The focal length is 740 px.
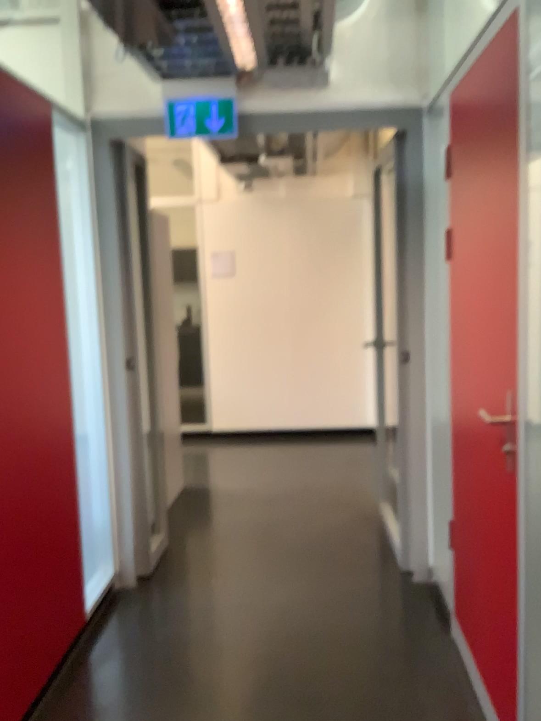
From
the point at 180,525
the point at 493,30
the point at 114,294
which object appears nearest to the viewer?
the point at 493,30

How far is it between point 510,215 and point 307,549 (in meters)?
2.51

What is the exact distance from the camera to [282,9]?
235 cm

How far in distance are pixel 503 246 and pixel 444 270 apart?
904mm

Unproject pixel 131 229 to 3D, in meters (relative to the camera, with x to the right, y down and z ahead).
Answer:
(-0.69, -0.66, 3.74)

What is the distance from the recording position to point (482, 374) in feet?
7.44

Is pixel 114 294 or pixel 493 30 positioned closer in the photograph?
pixel 493 30

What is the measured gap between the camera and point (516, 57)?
1815mm

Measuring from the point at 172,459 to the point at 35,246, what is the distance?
2322 mm

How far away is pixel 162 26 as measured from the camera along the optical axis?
2.44 m

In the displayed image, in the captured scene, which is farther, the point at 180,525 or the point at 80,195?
the point at 180,525

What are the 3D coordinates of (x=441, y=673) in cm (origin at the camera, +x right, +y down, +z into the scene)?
(62, 113, 266)

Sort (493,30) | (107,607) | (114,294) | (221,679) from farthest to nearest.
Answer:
(114,294)
(107,607)
(221,679)
(493,30)

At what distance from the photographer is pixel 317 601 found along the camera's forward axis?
3.32 metres

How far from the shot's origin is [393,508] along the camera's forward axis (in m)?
3.85

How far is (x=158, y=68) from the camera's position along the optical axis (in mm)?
3283

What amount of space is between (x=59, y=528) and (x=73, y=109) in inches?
71.3

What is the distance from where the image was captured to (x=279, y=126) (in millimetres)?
3371

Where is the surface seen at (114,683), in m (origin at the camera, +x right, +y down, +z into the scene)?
(-0.57, 1.17, 2.70)

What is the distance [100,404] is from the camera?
3499 millimetres

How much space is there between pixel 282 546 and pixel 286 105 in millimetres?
2250

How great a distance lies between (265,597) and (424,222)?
1.84m

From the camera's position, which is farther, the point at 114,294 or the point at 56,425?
the point at 114,294
